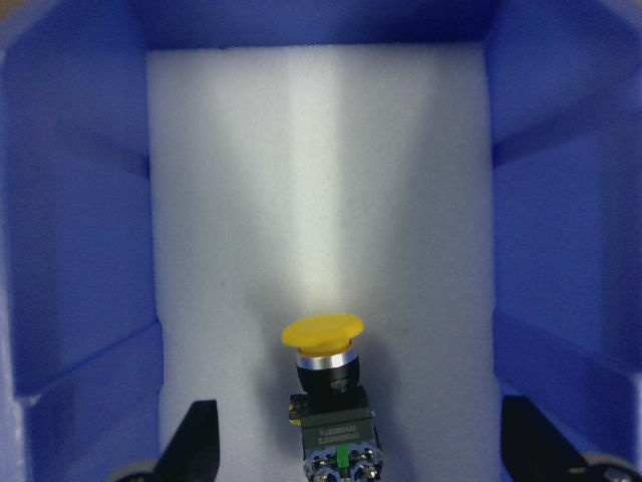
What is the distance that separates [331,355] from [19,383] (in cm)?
11.9

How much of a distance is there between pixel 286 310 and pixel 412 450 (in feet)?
0.32

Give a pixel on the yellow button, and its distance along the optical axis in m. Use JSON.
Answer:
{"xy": [326, 386], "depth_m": 0.212}

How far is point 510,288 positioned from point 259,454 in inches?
5.91

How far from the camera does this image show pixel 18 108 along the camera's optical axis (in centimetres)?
13.4

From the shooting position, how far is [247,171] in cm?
23.8

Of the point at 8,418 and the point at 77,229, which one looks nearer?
the point at 8,418

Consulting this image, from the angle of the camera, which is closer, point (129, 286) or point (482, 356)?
point (129, 286)

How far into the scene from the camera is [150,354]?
0.22 m

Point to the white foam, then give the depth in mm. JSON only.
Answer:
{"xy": [321, 171], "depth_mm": 238}

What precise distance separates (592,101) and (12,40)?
0.602 feet

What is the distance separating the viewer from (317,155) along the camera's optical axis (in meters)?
0.24

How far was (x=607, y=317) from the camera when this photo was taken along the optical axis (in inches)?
6.08

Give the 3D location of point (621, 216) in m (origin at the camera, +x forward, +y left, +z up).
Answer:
(0.146, -0.094, 0.008)

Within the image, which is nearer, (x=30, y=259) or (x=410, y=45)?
(x=30, y=259)

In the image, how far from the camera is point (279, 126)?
238 mm

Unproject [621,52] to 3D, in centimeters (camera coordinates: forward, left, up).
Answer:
(14.3, -9.2, 5.8)

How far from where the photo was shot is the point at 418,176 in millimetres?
238

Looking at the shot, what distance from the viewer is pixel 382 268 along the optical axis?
0.24 m
